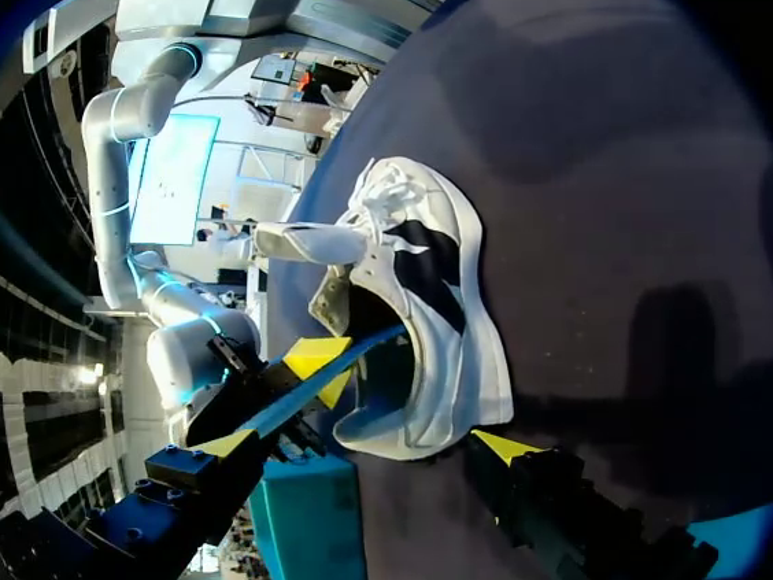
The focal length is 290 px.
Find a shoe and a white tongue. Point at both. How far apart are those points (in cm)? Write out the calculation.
Shoe: pixel (414, 257), depth ≈ 20.0 cm
White tongue: pixel (304, 243), depth ≈ 16.6 cm
Gap in the image plane ≈ 7.1 cm
Depth gap = 20.0 − 16.6 = 3.4 cm
Distance = √(gap in the image plane² + depth gap²) = √(7.1² + 3.4²) = 7.9 cm
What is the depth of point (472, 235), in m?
0.212
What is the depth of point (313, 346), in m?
0.192
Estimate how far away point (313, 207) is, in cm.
62.0
